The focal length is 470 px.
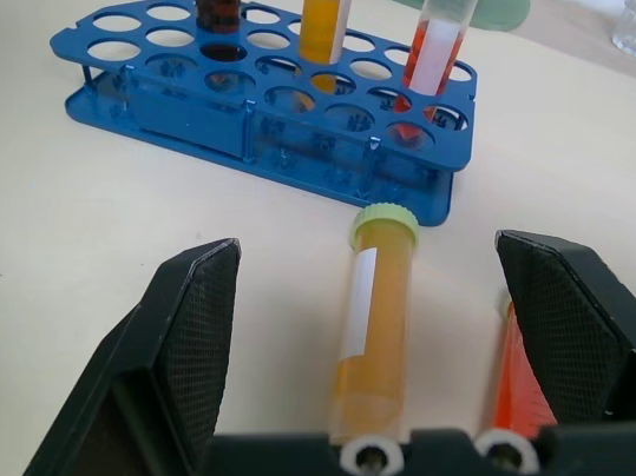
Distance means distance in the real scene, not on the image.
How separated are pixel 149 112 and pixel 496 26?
0.40 meters

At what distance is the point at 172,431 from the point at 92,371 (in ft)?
0.05

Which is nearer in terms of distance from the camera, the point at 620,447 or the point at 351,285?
the point at 620,447

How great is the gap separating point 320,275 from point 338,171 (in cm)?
7.1

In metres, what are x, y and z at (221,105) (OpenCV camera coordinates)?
(-0.053, -0.073, 0.258)

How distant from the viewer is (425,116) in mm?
274

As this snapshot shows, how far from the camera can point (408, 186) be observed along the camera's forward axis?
0.28 m

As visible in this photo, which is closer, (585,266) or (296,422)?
(585,266)

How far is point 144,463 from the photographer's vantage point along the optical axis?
64 millimetres

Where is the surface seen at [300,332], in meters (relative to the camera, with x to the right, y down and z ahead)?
(-0.008, 0.042, 0.209)

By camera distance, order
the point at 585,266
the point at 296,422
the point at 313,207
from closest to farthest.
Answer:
the point at 585,266
the point at 296,422
the point at 313,207

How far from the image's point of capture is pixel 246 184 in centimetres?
26.5

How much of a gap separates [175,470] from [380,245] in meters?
0.16

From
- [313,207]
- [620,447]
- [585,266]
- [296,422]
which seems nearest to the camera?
[620,447]

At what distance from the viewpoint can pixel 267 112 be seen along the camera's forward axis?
246 mm

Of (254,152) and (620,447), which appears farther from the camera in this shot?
(254,152)

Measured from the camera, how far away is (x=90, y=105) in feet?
0.91

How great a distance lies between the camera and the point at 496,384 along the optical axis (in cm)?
20.4

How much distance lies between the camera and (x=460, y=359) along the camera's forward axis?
0.688 ft

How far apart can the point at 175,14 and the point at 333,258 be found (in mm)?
250

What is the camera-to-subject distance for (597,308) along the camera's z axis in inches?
2.59

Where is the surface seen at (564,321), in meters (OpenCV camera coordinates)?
(0.039, 0.013, 0.073)

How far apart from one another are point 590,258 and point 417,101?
219 mm
